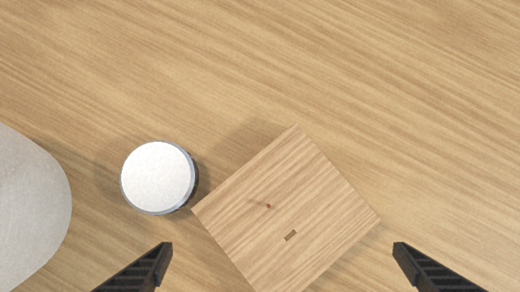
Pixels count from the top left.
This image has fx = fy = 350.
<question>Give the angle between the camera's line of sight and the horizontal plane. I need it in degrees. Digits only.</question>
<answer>82</answer>
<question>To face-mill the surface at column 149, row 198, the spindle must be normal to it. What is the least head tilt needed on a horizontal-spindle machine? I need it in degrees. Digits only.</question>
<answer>90</answer>
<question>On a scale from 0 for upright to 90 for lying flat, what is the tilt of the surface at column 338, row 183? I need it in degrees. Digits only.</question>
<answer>90</answer>
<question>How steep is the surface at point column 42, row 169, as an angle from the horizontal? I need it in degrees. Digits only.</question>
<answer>80</answer>
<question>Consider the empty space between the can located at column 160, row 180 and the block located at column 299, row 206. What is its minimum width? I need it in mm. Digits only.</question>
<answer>11</answer>
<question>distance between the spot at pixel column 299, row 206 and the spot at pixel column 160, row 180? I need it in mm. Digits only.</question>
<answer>155</answer>
